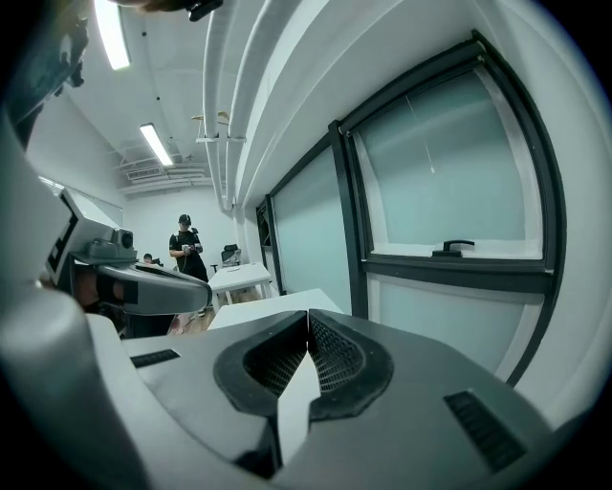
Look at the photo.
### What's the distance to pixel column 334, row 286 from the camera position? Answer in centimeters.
It's about 114.3 centimeters away.

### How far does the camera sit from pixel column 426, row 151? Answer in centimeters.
Estimated at 43.3 centimeters.

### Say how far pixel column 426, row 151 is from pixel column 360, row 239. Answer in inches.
roughly 20.7 inches

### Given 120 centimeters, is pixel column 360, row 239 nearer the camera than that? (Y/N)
Y

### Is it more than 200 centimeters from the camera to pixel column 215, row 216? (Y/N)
Y

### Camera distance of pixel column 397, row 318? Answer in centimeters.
Maybe 67.8 centimeters.

